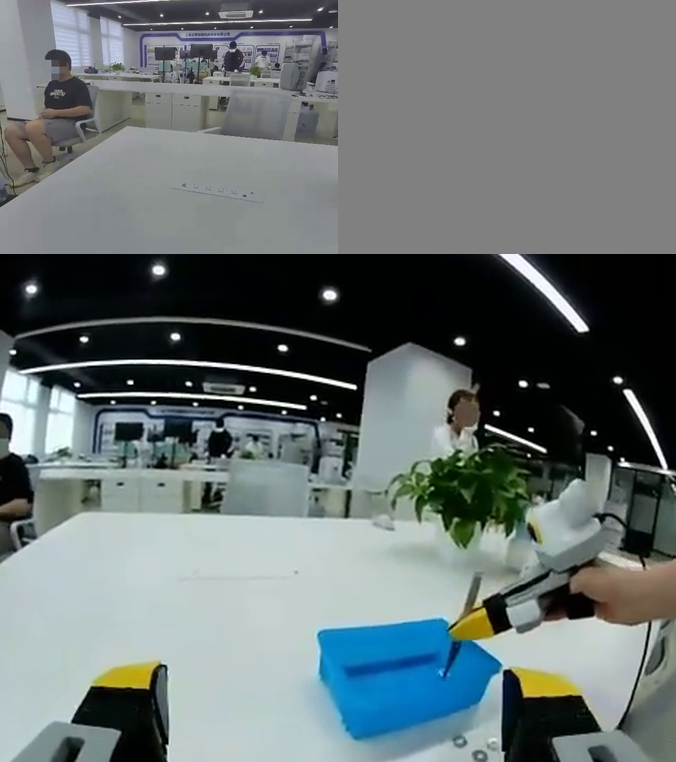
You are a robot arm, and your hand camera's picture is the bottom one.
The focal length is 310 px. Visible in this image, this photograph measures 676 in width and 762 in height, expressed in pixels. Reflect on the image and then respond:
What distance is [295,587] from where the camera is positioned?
544 mm

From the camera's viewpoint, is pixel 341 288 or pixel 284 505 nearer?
pixel 284 505

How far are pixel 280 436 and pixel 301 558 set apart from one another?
15.087 feet

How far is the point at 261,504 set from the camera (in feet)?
5.318

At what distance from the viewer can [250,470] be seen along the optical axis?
5.362 ft

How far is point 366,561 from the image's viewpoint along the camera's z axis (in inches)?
29.52

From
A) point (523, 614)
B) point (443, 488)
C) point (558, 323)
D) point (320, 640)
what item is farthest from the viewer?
point (558, 323)

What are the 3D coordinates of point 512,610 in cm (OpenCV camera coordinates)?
(16.2, 9.3, 24.3)

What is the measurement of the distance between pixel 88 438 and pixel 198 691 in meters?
6.595

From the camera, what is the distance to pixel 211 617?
39.4cm

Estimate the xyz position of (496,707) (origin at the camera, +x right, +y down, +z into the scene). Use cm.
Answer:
(17.4, 21.5, 25.4)

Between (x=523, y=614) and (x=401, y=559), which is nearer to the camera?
(x=523, y=614)

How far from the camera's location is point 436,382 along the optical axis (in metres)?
3.100

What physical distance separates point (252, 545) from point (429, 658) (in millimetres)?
548

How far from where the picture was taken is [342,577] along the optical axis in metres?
0.620

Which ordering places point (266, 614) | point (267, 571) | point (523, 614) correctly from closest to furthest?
point (523, 614)
point (266, 614)
point (267, 571)

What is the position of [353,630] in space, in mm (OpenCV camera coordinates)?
(16, 132, 316)

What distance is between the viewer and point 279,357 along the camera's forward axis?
4403 mm

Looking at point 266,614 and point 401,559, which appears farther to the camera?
point 401,559

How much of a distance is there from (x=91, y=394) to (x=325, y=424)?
4.572 m

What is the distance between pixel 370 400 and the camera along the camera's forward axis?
12.182 feet

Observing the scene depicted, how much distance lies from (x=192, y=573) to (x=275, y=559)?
19.9 centimetres

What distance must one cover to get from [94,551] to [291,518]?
2.382ft
